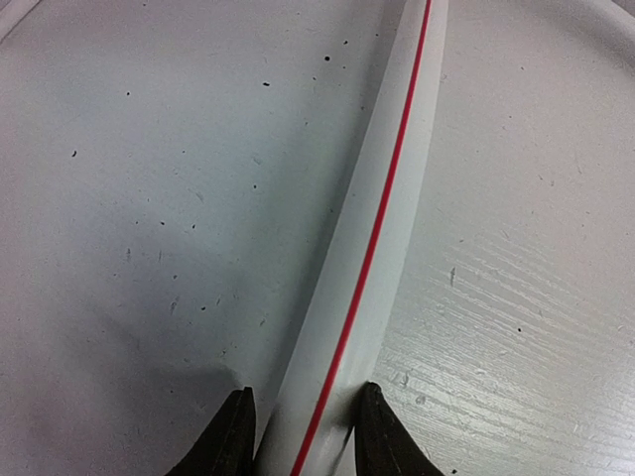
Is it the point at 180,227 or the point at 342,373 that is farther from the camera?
the point at 180,227

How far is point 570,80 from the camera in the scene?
0.531 ft

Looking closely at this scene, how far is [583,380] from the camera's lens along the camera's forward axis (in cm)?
10.3

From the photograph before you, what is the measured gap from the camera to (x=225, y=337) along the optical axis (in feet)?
0.377

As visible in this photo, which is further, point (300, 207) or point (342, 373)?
point (300, 207)

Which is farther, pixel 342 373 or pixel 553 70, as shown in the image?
pixel 553 70

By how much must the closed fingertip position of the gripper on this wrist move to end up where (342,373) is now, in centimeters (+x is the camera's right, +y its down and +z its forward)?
(1.1, -0.4, 1.4)

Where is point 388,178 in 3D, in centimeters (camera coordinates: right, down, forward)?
(3.3, -2.2, 13.5)

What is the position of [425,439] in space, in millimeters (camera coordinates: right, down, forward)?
(41, 74, 100)

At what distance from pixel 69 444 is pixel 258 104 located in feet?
0.577

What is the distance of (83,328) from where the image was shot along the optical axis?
115 mm

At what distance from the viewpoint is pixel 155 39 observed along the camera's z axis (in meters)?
0.174

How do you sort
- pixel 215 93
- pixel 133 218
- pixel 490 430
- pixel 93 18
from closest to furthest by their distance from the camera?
pixel 490 430 < pixel 133 218 < pixel 215 93 < pixel 93 18

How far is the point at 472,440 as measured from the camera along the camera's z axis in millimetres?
99

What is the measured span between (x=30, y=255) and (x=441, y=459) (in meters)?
0.199

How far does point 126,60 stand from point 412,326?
210 millimetres

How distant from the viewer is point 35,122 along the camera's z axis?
0.511 feet

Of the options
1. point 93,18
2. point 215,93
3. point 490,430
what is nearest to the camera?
point 490,430

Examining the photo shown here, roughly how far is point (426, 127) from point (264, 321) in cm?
11.0

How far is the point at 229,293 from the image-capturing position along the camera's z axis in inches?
4.74

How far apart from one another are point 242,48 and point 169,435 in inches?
7.42

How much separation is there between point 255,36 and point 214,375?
173mm

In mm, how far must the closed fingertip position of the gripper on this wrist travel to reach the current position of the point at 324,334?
26

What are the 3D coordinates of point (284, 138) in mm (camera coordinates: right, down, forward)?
(-11, -41, 143)

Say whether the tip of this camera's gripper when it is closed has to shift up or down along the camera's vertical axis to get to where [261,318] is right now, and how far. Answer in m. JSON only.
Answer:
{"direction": "up", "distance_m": 0.021}

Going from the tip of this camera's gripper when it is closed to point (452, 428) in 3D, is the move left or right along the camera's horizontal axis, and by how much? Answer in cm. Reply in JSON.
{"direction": "right", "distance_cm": 5.2}

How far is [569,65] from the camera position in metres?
0.167
